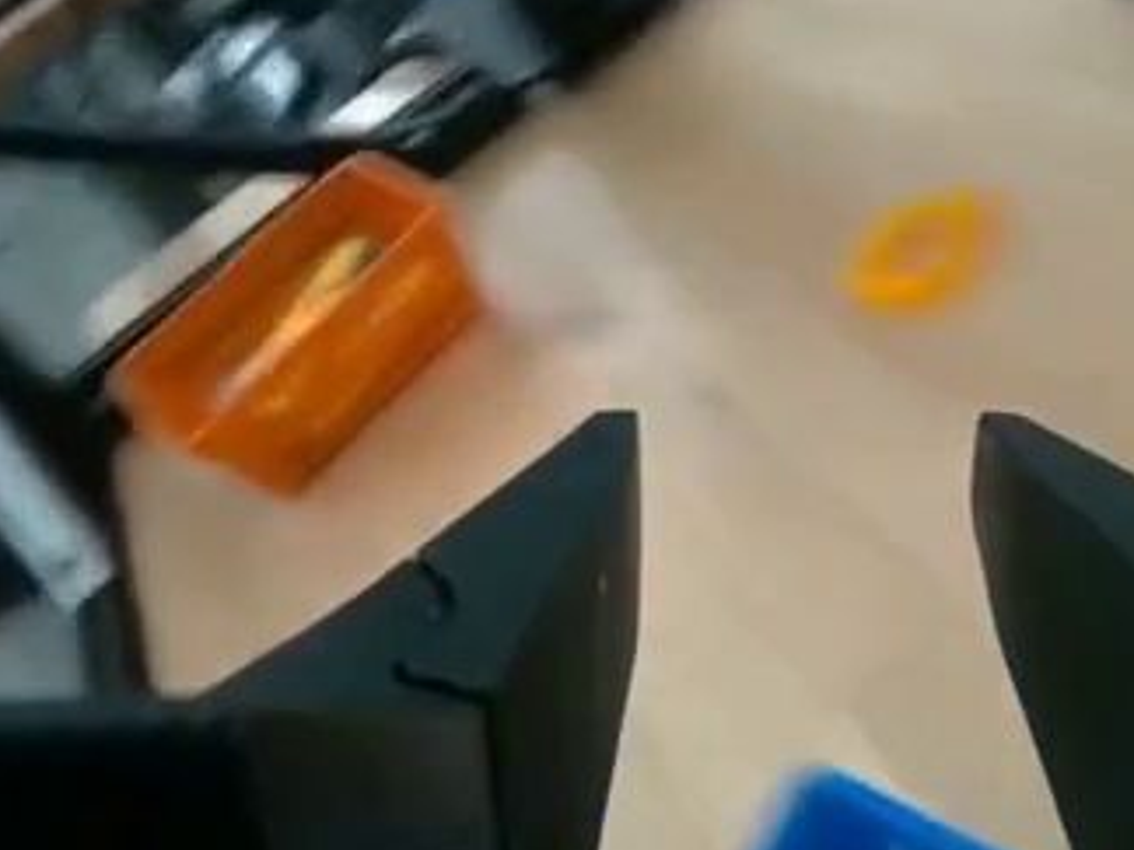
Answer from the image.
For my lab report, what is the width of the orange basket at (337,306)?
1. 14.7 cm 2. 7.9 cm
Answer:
1. 14.7 cm
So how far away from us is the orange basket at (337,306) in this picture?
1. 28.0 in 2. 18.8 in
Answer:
2. 18.8 in
